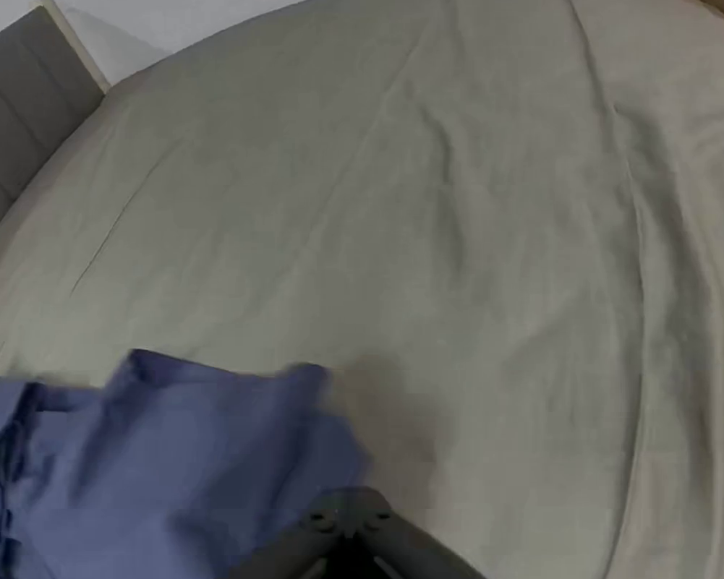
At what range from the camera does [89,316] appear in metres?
0.322

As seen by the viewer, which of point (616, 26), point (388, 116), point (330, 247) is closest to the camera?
point (330, 247)

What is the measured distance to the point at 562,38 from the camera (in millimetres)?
402

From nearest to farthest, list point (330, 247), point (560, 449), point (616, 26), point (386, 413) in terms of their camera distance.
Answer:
point (560, 449)
point (386, 413)
point (330, 247)
point (616, 26)

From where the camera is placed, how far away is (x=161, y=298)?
11.94 inches

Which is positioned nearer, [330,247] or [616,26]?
[330,247]

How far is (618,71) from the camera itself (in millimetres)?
336

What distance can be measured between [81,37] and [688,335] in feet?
4.671

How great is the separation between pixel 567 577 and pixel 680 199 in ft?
0.804

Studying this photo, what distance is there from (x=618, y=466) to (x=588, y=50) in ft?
1.437

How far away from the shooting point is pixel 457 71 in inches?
15.48

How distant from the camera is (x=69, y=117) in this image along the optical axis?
84.8 cm

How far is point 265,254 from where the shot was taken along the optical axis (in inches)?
11.67

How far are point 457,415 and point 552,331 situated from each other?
0.223 ft

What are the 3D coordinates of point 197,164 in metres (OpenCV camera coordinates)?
(-0.181, -0.142, 0.421)

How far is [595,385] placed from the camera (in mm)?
179

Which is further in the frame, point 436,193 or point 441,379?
point 436,193

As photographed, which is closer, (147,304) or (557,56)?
(147,304)

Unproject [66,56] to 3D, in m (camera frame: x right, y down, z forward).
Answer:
(-0.794, -0.666, 0.822)

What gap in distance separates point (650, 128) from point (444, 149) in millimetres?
181

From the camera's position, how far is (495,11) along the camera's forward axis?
0.494 meters

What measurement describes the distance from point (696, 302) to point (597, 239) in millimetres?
72

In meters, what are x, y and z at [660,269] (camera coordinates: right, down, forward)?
(0.176, -0.015, 0.203)
